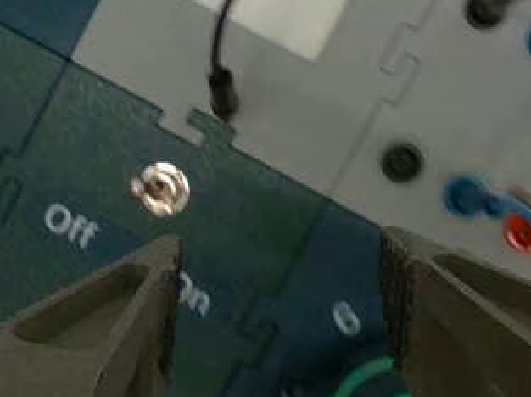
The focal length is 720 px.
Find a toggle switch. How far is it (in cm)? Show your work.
Position in the image: (158, 190)
Endpoints: (142, 169), (183, 210)
Span in the image = √((183 − 142)² + (210 − 169)²) = 58 px
Real span ≈ 1.9 cm
Distance from the camera = focal length × real span ÷ span in the image = 720 × 1.9 ÷ 58 = 23.6 cm
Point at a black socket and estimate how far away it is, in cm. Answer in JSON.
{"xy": [491, 5], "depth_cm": 23.2}
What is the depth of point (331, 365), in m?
0.24
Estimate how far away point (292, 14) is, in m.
0.24
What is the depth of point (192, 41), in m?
0.24
